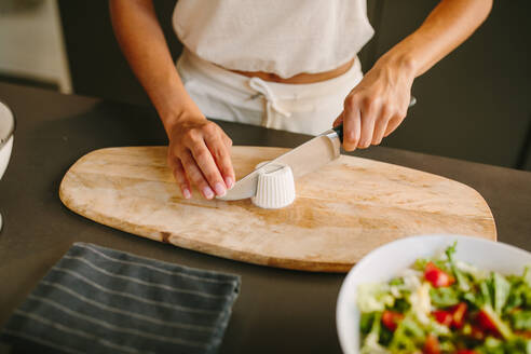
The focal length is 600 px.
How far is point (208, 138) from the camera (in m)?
0.929
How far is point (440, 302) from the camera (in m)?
0.666
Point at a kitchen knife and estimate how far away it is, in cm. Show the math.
Pixel: (297, 160)
Endpoints: (219, 199), (416, 99)
Size in pixels = sqrt((416 - 219)^2 + (199 - 99)^2) = 221 px
Real size ≈ 34.3 cm
Distance from the camera = focal length * real size / size in pixels = 600 * 34.3 / 221 = 93.1 cm
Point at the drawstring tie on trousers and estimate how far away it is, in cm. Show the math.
Pixel: (268, 96)
Endpoints: (252, 78), (286, 117)
Size in pixels = sqrt((286 - 252)^2 + (117 - 78)^2) = 52 px
Real size ≈ 9.7 cm
Distance from the camera = focal length * real size / size in pixels = 600 * 9.7 / 52 = 111.9 cm
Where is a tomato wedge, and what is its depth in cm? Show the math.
Pixel: (437, 276)
Endpoints: (425, 269), (451, 284)
Size in pixels = sqrt((451 - 425)^2 + (284 - 269)^2) = 30 px
Real size ≈ 3.4 cm
Distance from the camera = focal length * real size / size in pixels = 600 * 3.4 / 30 = 68.0 cm
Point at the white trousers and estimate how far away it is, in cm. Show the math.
Pixel: (266, 96)
Endpoints: (184, 83), (341, 107)
Size in pixels = sqrt((341 - 184)^2 + (107 - 83)^2) = 159 px
Real size ≈ 31.0 cm
Distance from the camera = focal length * real size / size in pixels = 600 * 31.0 / 159 = 117.0 cm
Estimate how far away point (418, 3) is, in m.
1.538
